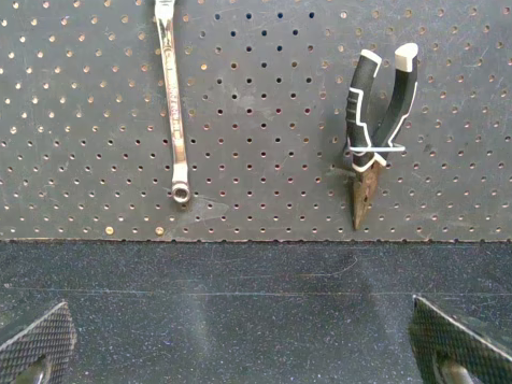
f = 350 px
tool tip to the long wrench near (179, 142), distance please
Give it in metres. Number only.
Answer:
0.244
Do we move right or left to line up with the pliers near (370, 145)?
Answer:
right
whats the distance to the pegboard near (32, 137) from the gripper fingers
Give it in metres. Number only.
Answer:
0.314
Determine the axial distance between the fingertips and the pliers near (370, 145). Give it in metres. Number only.
Answer:
0.212
